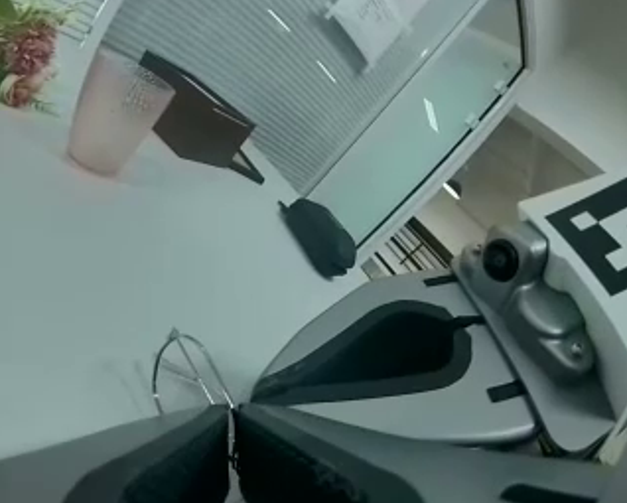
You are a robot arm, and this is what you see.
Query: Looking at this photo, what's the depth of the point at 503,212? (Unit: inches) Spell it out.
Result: one hundred seventy inches
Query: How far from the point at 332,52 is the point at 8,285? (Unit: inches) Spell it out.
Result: forty-seven inches
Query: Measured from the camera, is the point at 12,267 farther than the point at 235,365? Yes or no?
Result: no
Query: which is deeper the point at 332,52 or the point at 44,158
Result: the point at 332,52
